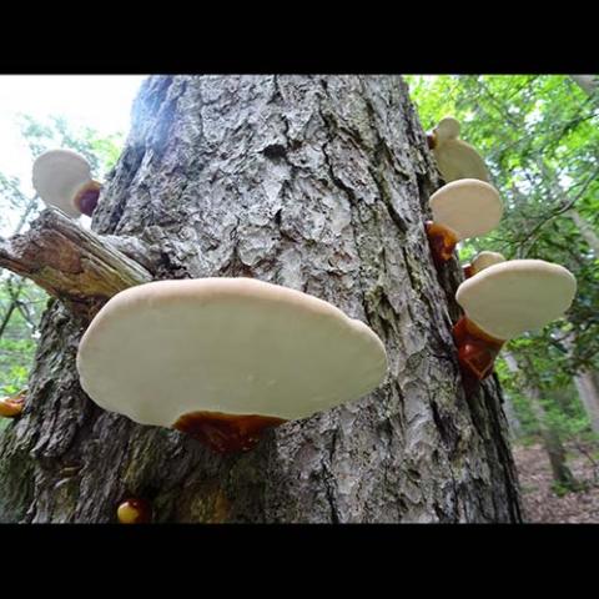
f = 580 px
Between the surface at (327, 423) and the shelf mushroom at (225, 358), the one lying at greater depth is the surface at (327, 423).
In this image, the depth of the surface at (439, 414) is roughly 514 mm.
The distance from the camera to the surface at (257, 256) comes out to 508 mm.
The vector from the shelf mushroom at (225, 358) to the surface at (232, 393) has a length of 38 mm.
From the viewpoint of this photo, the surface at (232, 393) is 390 mm away.
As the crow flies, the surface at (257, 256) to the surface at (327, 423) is 156 mm.
